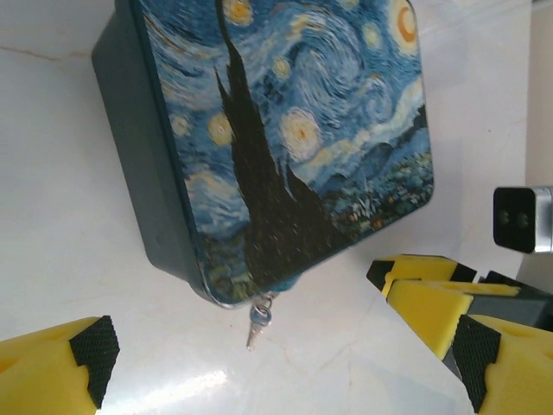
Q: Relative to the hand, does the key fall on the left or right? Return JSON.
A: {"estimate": "left"}
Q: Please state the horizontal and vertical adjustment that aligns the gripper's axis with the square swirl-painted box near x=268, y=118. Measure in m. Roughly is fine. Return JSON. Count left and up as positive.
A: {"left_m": 0.01, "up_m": 0.04}
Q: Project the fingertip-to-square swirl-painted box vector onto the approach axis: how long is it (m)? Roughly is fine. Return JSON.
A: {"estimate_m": 0.07}
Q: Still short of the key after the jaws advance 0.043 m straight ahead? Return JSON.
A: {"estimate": true}
